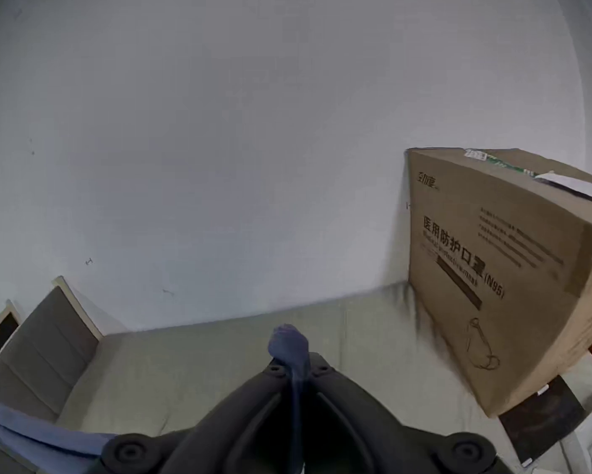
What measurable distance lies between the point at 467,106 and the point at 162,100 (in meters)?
0.96

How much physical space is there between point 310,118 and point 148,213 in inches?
23.32

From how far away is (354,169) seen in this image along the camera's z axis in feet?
2.28

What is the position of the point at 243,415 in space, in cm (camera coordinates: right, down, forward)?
(-1.7, 5.5, 5.9)

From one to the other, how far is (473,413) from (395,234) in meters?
0.61

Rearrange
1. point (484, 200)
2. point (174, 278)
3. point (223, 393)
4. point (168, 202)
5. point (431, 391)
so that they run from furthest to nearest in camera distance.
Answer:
point (174, 278) > point (168, 202) > point (223, 393) > point (431, 391) > point (484, 200)

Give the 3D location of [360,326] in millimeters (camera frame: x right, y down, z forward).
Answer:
(209, 287, 714)

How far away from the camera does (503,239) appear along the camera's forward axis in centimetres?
33.8

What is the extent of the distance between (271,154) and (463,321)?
699 mm

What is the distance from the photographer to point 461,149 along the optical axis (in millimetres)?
619

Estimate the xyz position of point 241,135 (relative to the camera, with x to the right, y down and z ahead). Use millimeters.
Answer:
(-153, -289, 631)

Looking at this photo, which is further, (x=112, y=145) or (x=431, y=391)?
(x=112, y=145)

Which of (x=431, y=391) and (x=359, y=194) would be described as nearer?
(x=431, y=391)

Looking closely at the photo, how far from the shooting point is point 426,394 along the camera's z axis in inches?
17.61

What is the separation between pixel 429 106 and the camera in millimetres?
605

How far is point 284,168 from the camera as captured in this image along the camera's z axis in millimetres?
680

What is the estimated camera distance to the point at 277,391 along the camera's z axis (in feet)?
0.24

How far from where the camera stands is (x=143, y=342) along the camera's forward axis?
0.82 metres

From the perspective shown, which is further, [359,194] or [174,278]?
[174,278]

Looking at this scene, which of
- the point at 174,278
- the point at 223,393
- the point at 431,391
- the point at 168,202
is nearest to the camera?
the point at 431,391

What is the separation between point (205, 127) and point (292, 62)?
30.2 cm

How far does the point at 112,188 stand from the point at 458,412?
1.21 metres

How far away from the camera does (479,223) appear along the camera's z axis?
40.7 cm
